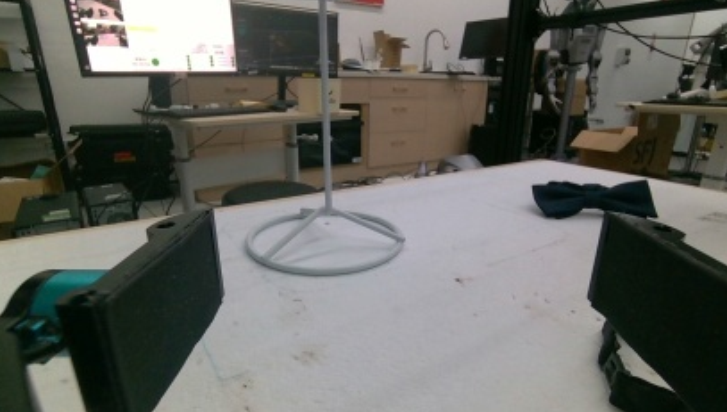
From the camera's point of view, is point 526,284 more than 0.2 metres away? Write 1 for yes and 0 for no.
1
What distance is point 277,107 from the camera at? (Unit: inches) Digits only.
66.8
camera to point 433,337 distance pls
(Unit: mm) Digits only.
216
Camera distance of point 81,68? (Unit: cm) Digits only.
131.6
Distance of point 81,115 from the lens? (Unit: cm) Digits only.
248.9
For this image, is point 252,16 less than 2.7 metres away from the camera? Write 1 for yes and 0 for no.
1
